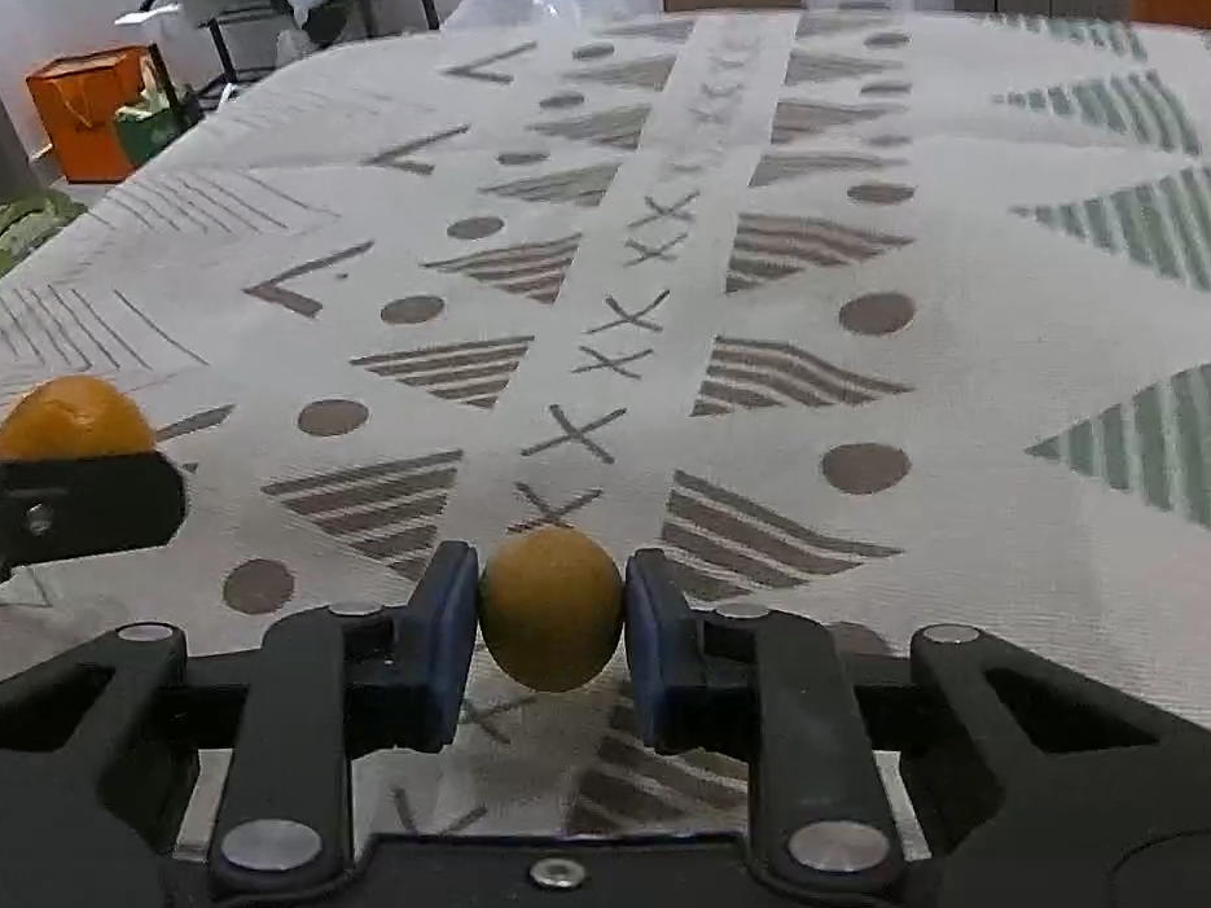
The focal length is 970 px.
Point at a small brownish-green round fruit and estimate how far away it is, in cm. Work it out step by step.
Location: (547, 588)
Edges: (551, 527), (551, 691)
Size in the image = 691 − 527 = 164 px
Physical size ≈ 2.3 cm
Distance = focal length × physical size / size in the image = 970 × 2.3 / 164 = 13.6 cm
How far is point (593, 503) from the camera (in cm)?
19.9
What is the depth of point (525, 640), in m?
0.123
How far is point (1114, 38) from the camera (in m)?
0.335
